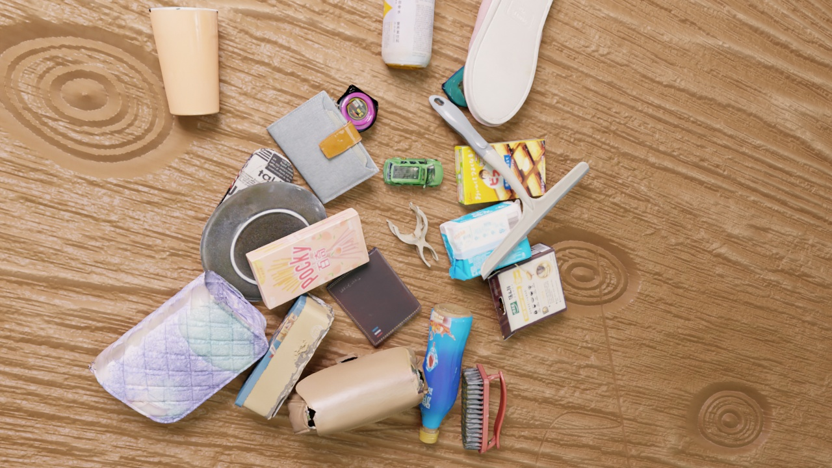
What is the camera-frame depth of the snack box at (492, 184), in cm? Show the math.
Edges: (455, 176), (545, 168)
Actual span across the view ≈ 13.7 cm
Span in the image = √((545 - 455)² + (176 - 168)²) = 90 px
Focal length ≈ 600 px
Distance = focal length · actual span / span in the image = 600 · 13.7 / 90 = 91.3 cm
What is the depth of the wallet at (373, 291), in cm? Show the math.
Edges: (352, 269), (399, 328)
Actual span across the view ≈ 11.2 cm
Span in the image = √((399 - 352)² + (328 - 269)²) = 75 px
Distance = focal length · actual span / span in the image = 600 · 11.2 / 75 = 89.6 cm
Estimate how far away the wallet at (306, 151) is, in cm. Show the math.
Edges: (295, 108), (349, 190)
Actual span across the view ≈ 13.1 cm
Span in the image = √((349 - 295)² + (190 - 108)²) = 98 px
Distance = focal length · actual span / span in the image = 600 · 13.1 / 98 = 80.2 cm
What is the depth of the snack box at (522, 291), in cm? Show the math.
Edges: (494, 304), (559, 272)
Actual span across the view ≈ 11.6 cm
Span in the image = √((559 - 494)² + (304 - 272)²) = 72 px
Distance = focal length · actual span / span in the image = 600 · 11.6 / 72 = 96.7 cm
